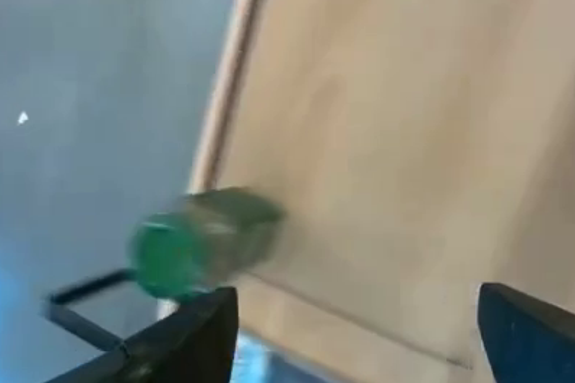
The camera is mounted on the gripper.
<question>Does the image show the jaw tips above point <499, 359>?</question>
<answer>Yes.</answer>
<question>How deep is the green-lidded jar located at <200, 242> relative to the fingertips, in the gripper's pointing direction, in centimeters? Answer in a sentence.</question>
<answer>The along-axis distance from the fingertips to the green-lidded jar located at <200, 242> works out to 11.4 cm.</answer>
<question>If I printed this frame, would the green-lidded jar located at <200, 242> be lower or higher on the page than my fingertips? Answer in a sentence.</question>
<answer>The green-lidded jar located at <200, 242> is higher in the frame.</answer>
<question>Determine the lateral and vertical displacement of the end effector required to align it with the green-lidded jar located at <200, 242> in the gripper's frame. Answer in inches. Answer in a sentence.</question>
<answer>Aligning the claw with the green-lidded jar located at <200, 242> in the gripper's own frame takes 2.5 in left and 1.2 in down.</answer>
